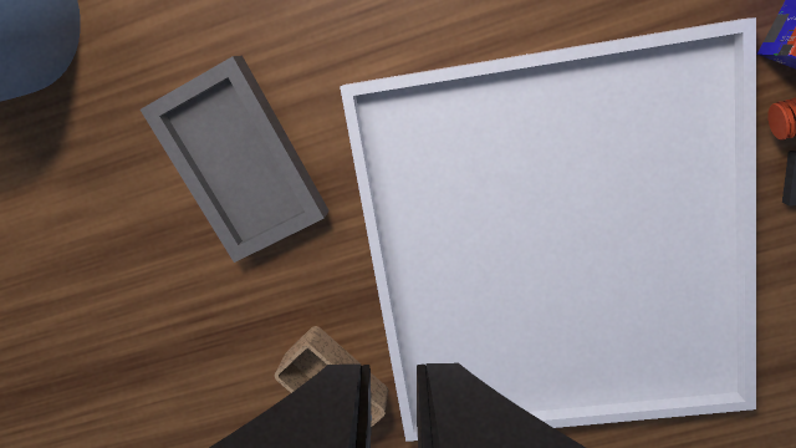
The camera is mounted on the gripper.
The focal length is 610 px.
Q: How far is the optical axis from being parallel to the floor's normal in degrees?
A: About 17°.
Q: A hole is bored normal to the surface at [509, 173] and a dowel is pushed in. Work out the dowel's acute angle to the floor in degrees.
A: About 90°.
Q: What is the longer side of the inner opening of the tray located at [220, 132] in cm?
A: About 8.3 cm.
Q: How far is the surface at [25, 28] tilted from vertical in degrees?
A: About 2°.
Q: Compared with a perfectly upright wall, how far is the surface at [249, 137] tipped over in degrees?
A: About 90°.
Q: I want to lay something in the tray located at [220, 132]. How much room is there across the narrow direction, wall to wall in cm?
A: About 4.5 cm.
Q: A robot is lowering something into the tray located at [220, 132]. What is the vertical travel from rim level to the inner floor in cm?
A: About 0.8 cm.
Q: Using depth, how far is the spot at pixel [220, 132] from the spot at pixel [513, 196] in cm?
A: About 16.8 cm.
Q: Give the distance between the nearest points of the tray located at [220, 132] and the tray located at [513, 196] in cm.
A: About 2.2 cm.
